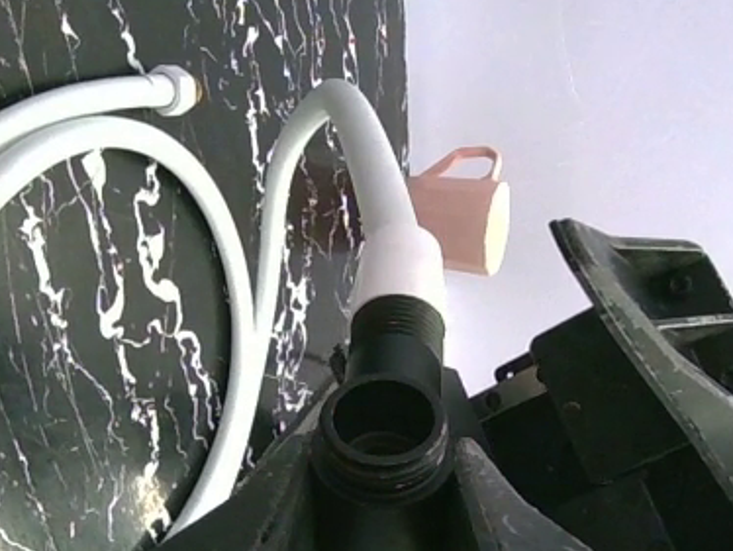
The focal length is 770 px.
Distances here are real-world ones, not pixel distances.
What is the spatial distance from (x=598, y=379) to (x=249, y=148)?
1.065 feet

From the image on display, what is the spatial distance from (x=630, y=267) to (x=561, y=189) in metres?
0.626

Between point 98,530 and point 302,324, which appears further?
point 302,324

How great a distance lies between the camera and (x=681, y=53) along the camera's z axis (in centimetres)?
70.6

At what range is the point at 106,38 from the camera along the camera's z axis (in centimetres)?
37.1

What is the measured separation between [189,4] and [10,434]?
24.1 cm

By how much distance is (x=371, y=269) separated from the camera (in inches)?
6.84

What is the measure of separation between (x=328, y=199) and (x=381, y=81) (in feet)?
0.447

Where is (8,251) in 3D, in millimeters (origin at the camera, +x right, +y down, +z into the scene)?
(-152, -10, 329)

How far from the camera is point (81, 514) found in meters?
0.386

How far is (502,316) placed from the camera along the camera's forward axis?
90.8 centimetres

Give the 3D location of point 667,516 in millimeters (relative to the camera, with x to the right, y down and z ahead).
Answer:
(90, 72, 219)

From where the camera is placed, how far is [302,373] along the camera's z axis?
61.6 cm

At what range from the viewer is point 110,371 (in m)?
0.398

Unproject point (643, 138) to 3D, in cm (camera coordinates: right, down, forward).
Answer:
(27.0, -13.3, 75.0)

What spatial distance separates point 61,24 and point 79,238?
3.70 inches

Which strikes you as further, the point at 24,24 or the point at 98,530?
the point at 98,530

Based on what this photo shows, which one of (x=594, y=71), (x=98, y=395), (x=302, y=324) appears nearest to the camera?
(x=98, y=395)

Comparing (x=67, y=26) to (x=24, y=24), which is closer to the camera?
(x=24, y=24)

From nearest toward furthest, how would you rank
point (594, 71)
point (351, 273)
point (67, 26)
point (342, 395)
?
point (342, 395) < point (67, 26) < point (351, 273) < point (594, 71)

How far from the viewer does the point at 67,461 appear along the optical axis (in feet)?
1.226

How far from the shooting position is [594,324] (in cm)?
23.6

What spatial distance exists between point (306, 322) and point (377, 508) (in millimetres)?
491
